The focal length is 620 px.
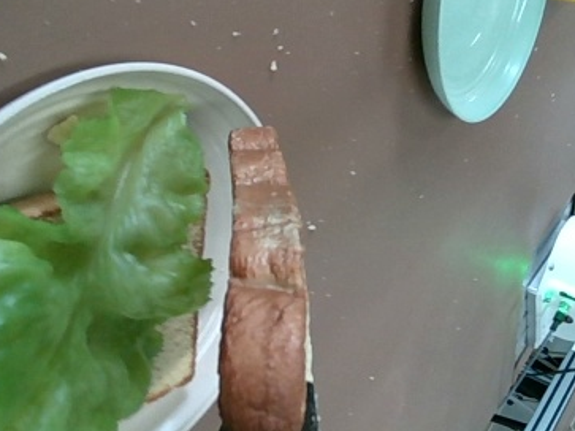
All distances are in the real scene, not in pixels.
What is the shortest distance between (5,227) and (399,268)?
370mm

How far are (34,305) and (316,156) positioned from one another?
0.676 feet

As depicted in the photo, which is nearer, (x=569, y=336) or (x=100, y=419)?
(x=100, y=419)

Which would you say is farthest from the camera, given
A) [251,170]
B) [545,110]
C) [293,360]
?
[545,110]

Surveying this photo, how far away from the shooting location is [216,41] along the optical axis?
29.2 centimetres

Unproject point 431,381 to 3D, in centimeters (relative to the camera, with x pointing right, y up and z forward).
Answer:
(16.0, -18.3, 68.1)

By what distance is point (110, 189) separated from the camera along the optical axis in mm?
236

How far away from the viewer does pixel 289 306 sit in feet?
0.454

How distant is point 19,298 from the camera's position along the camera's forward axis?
0.214 m

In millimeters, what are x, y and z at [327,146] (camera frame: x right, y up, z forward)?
(25, 44, 387)

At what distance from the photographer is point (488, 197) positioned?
64.2 centimetres

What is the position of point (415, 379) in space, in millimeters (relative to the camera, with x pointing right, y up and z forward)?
(134, -171, 644)

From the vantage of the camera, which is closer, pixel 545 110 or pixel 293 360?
pixel 293 360

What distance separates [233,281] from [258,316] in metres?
0.014

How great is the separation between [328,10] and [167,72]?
0.136 metres

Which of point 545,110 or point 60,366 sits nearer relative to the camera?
point 60,366

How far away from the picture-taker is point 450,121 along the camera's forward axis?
1.681 feet

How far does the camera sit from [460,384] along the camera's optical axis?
2.526 feet

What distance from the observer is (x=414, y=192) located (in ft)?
1.646

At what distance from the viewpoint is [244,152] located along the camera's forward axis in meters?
0.185

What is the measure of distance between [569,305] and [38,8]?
855 millimetres

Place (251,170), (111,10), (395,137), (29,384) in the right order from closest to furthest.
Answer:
(251,170), (29,384), (111,10), (395,137)
